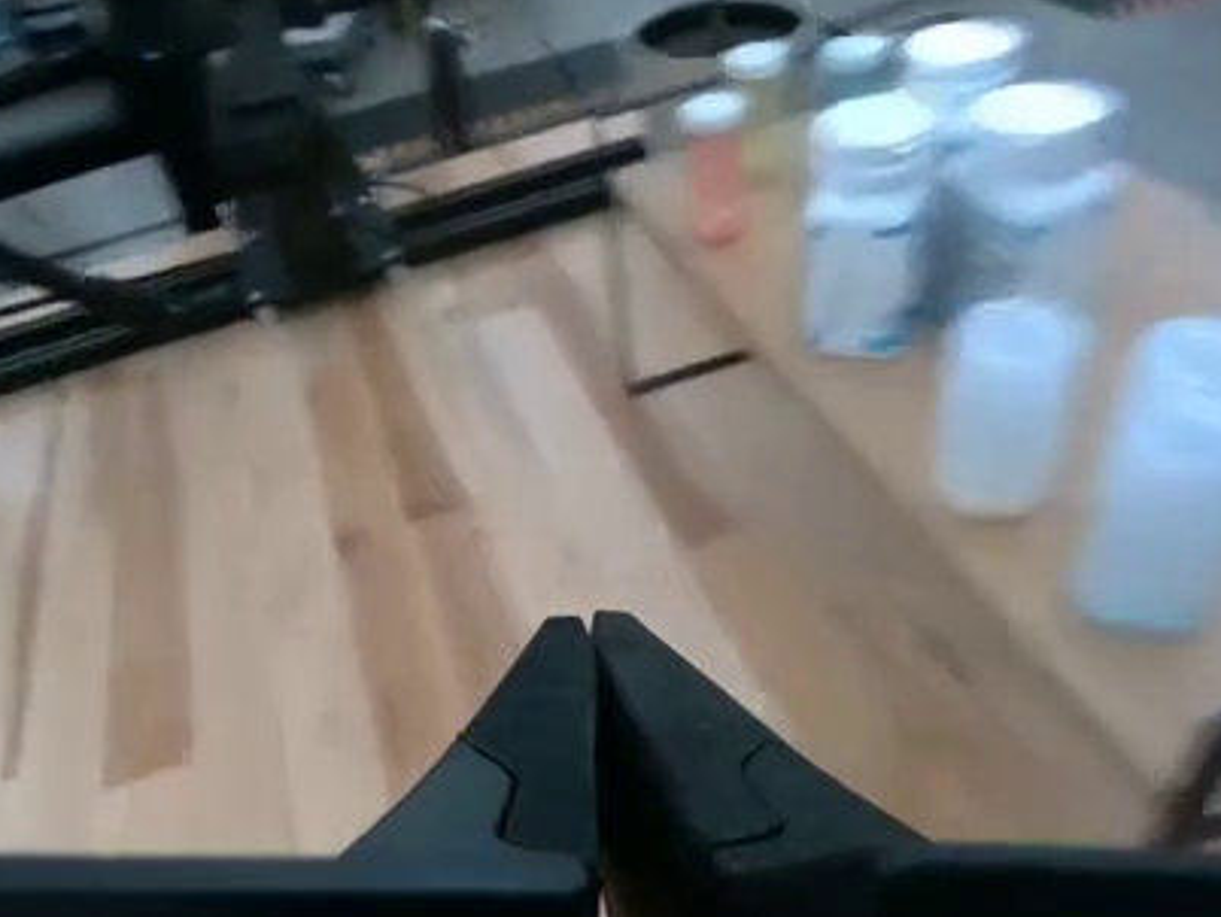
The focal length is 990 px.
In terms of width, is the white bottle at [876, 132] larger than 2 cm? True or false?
True.

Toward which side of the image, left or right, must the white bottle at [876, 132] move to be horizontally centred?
Left.

